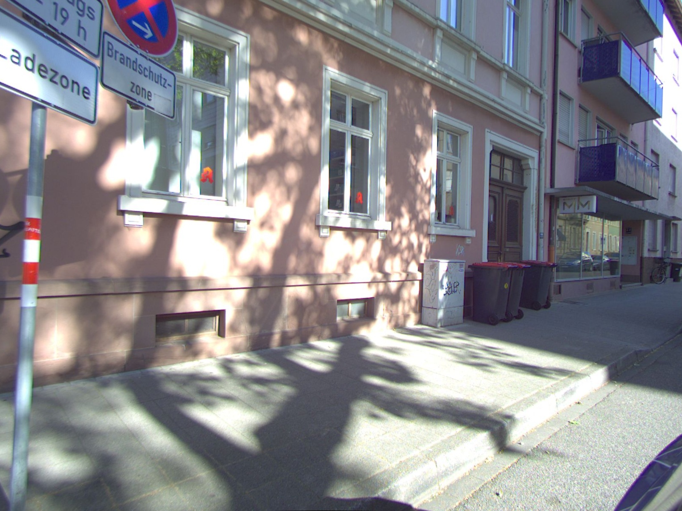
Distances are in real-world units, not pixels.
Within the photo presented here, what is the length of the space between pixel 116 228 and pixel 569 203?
35.3 feet

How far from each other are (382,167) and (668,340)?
5.69m

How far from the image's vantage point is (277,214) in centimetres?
529

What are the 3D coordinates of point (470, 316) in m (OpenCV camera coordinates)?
(2.44, 1.11, 8.09)

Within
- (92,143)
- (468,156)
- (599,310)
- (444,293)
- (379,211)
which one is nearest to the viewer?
(92,143)

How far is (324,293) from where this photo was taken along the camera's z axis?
5.75m

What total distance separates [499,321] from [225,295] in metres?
4.94

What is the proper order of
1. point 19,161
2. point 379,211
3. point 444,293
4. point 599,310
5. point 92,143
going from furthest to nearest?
point 599,310, point 444,293, point 379,211, point 92,143, point 19,161

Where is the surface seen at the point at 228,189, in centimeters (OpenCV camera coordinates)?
(-135, -76, 499)

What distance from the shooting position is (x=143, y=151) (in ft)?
14.6

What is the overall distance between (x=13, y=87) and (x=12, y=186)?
214 cm

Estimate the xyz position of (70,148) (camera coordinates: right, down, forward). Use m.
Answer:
(-2.44, -0.93, 3.73)

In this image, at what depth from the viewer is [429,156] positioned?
7382 mm

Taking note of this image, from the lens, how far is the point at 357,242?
6.24 m

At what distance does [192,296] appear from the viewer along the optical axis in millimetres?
4483

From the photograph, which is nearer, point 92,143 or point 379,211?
point 92,143

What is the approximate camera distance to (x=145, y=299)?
4.13 m

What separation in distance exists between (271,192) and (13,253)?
268 cm

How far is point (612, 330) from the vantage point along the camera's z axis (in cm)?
776

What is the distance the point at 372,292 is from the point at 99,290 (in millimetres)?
3736

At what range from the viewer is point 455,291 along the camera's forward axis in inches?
289

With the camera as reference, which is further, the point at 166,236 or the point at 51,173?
the point at 166,236

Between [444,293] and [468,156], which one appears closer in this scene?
[444,293]
